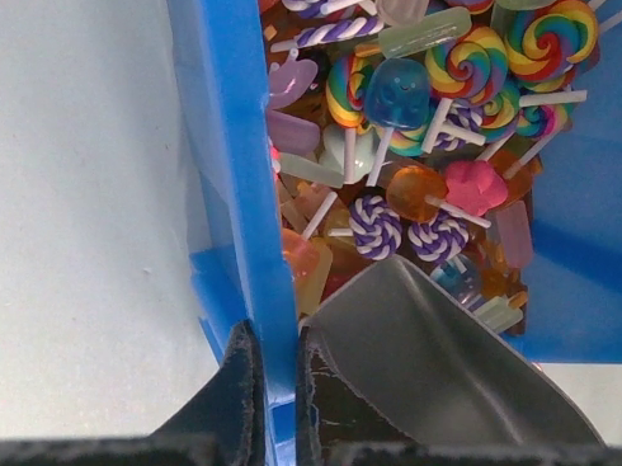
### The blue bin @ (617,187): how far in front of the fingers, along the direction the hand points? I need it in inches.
Still 2.6 in.

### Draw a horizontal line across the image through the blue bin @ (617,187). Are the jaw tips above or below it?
In the image, the jaw tips are below the blue bin @ (617,187).

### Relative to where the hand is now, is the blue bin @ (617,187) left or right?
That's right.

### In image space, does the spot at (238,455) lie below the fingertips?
Yes.

